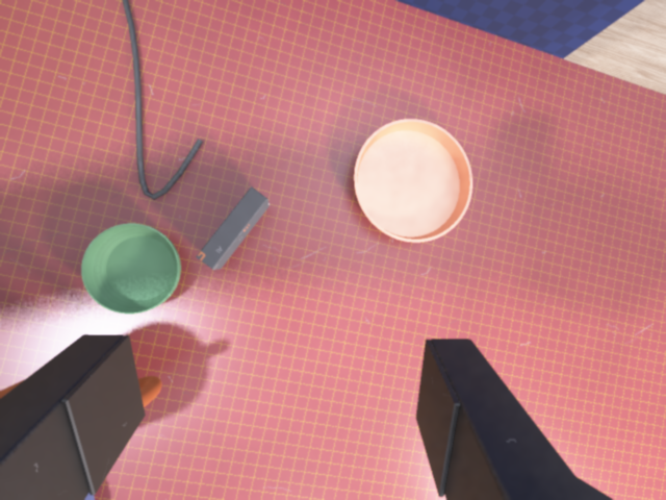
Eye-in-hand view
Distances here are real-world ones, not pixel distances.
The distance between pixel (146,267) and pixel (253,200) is 101 mm.
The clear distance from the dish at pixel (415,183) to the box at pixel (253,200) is 70 mm.
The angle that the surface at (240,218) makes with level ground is 0°.
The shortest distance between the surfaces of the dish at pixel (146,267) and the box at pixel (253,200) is 15 mm.
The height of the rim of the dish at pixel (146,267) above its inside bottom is 18 mm.
